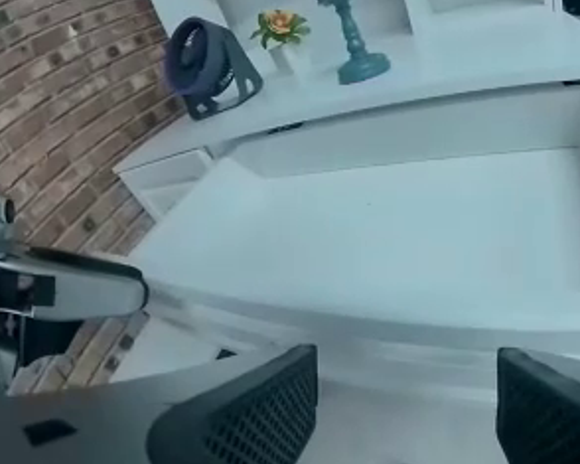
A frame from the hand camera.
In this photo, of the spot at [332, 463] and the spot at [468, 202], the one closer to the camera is the spot at [468, 202].
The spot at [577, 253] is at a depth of 17.2 centimetres.
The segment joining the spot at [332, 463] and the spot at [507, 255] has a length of 79.2 centimetres.
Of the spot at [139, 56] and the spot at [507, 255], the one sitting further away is the spot at [139, 56].
